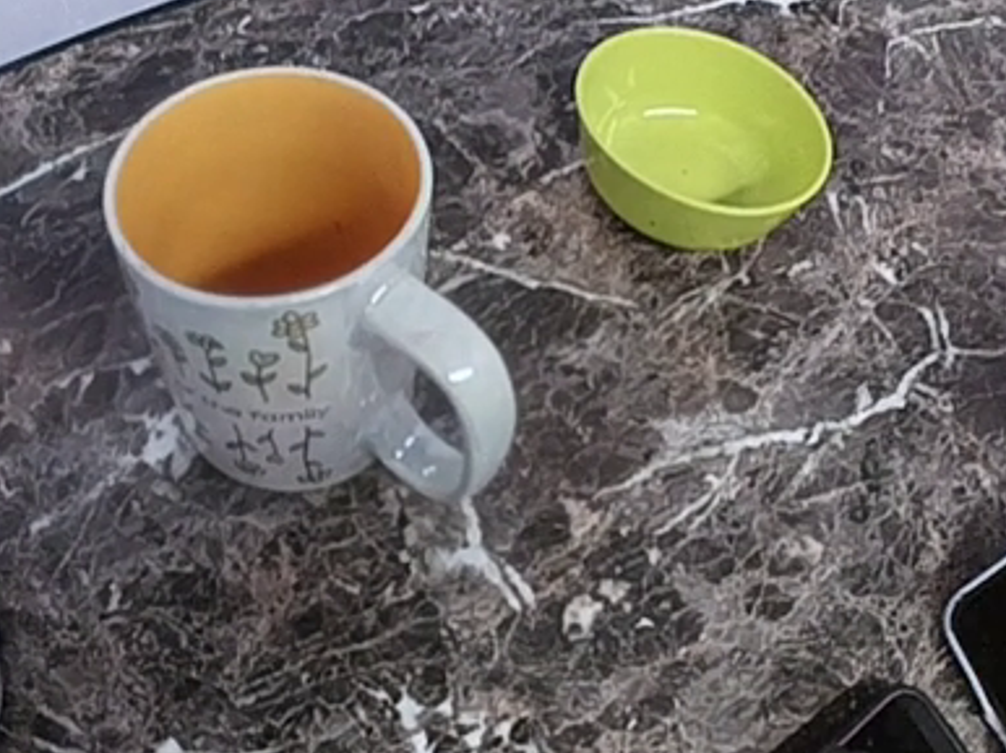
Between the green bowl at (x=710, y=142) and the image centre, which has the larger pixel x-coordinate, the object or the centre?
the object
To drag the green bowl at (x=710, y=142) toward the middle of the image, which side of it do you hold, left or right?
left
